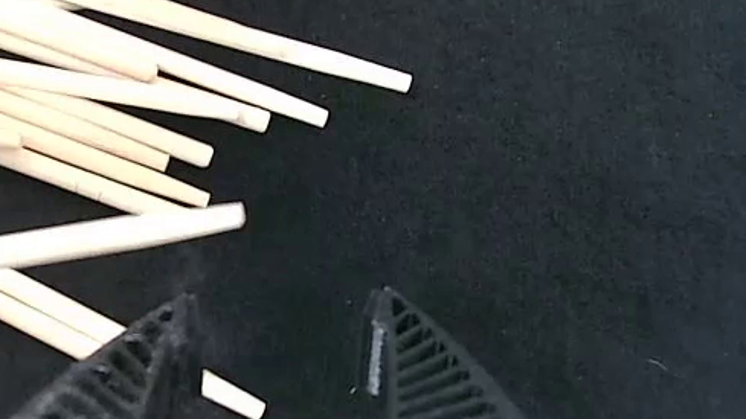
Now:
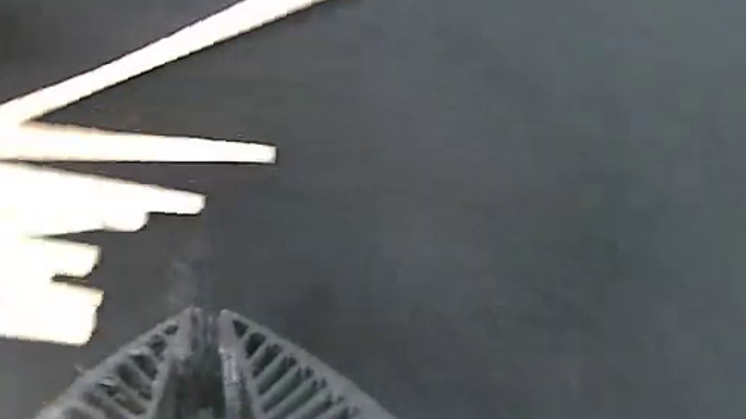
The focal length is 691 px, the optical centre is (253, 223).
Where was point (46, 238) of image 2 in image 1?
[167, 120]
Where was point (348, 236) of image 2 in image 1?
[467, 183]
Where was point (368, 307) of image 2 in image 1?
[472, 256]
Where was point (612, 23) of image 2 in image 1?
out of view
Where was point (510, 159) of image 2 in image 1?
[646, 139]
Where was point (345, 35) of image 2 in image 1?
out of view
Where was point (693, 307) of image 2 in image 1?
out of view
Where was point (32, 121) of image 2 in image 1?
out of view
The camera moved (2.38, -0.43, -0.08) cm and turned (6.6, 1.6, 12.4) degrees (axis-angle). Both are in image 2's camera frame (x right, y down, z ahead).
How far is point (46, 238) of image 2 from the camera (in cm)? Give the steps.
In image 1: (167, 120)
Lens distortion: small
With the camera's turn undone = (167, 120) rotated by (-6.6, -1.6, -12.4) degrees = (137, 222)
Disparity in x = 137 - 46 = 91 px
Pixels from centre = 137 - 253 = -116 px
Depth = (focal length * move right - pixels from centre * move ahead) / disparity = (691 * 2.38 - (-116) * (-0.08)) / 91 = (1644.58 - 9.28) / 91 = 1635.3 / 91 = 18.0 cm
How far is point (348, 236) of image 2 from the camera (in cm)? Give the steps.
In image 1: (467, 183)
Lens distortion: small
With the camera's turn undone = (467, 183) rotated by (-6.6, -1.6, -12.4) degrees = (441, 220)
Disparity in x = 441 - 348 = 93 px
Pixels from centre = 441 - 253 = 188 px
Depth = (focal length * move right - pixels from centre * move ahead) / disparity = (691 * 2.38 - 188 * (-0.08)) / 93 = (1644.58 - (-15.04)) / 93 = 1659.62 / 93 = 17.8 cm
